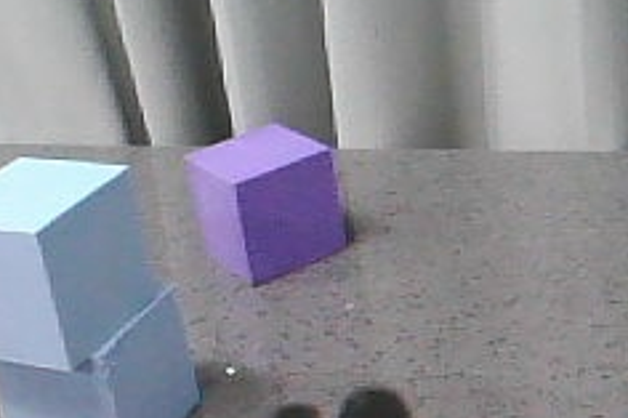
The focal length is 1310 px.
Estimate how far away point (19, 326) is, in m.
0.51
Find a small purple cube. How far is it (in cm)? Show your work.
Position in the image: (267, 198)
Endpoints: (249, 131), (292, 274)
Apparent span = sqrt((292 - 249)**2 + (274 - 131)**2) = 149 px
Real span ~ 8.2 cm
Depth = focal length * real span / apparent span = 1310 * 8.2 / 149 = 72.1 cm
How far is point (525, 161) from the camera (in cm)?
78.5
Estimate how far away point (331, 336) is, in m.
0.63
